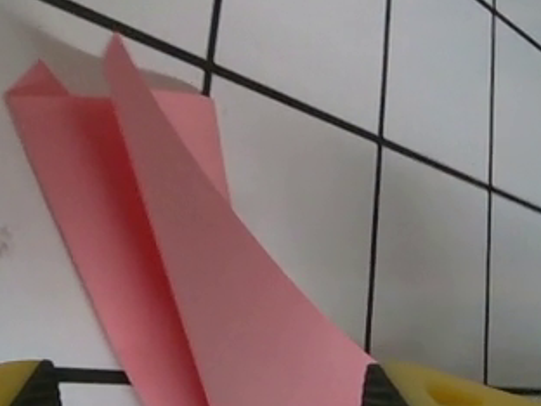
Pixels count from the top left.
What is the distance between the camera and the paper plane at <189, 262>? 19.0 centimeters
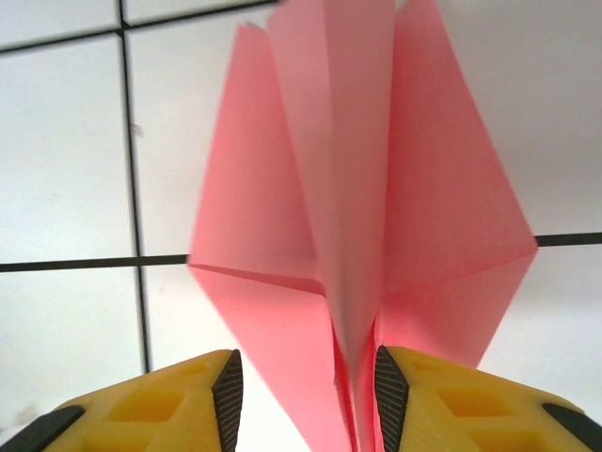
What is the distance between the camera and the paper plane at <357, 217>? 13.3 centimeters
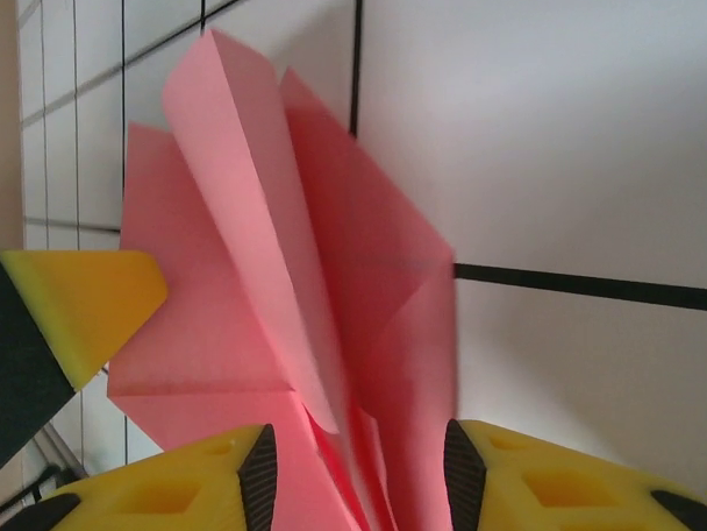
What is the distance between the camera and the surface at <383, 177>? 13.7 centimeters
